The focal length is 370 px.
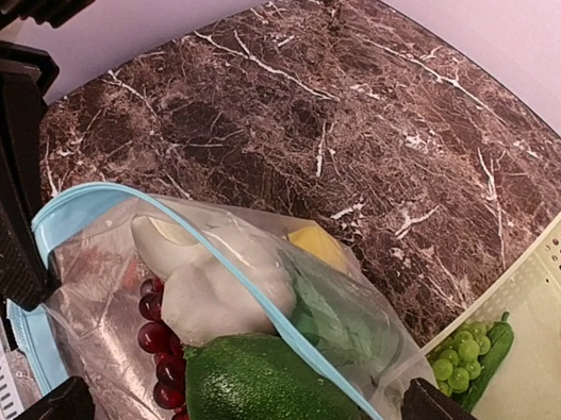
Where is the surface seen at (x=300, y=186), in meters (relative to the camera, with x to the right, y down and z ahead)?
(0.022, -0.026, 0.405)

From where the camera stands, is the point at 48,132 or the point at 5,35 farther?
the point at 48,132

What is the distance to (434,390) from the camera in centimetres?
8.4

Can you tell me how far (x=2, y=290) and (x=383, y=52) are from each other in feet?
1.913

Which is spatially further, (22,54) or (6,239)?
(22,54)

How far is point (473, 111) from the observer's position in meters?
0.474

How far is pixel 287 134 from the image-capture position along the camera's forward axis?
0.444 meters

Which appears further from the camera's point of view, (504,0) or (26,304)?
(504,0)

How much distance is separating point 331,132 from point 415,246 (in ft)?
0.569

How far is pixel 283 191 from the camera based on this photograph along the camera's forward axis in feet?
1.319

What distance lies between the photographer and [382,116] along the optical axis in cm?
46.2

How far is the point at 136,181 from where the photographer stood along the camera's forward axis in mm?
409

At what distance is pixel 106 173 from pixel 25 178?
1.139 ft

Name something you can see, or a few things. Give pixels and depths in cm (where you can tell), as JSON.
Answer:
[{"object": "clear zip-top bag", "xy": [119, 316]}, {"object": "yellow lemon", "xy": [319, 245]}, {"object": "white bulb", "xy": [215, 284], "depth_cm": 18.5}, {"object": "pale green lattice basket", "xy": [544, 390], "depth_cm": 28.2}]

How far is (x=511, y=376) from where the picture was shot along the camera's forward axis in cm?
29.3

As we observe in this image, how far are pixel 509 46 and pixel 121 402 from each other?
718mm

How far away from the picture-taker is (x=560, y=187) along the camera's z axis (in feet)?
1.351

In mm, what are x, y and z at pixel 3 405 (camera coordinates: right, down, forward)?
(-287, 208, 266)
